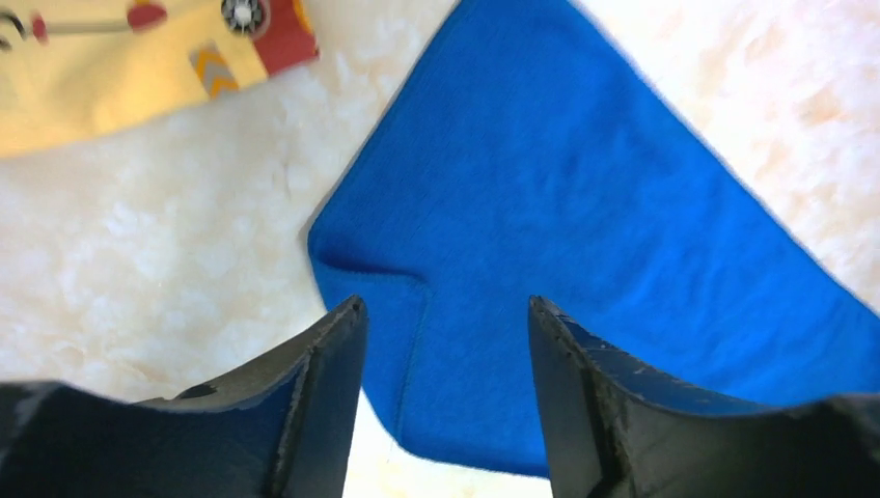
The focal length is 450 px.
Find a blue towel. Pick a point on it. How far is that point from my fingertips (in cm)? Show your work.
Where the fingertips would meet: pixel (447, 307), depth ≈ 14.9 cm
Blue towel: pixel (532, 184), depth ≈ 28.4 cm
Ahead = object depth - fingertip depth = 28.4 - 14.9 = 13.5 cm
Right of the fingertips ≈ 5.4 cm
Down from the fingertips ≈ -6.0 cm
Distance = √(ahead² + right² + down²) = √(13.5² + 5.4² + (-6.0)²) = 15.7 cm
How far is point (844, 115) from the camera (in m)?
0.378
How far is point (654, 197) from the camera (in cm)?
32.4
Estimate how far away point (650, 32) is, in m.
0.285
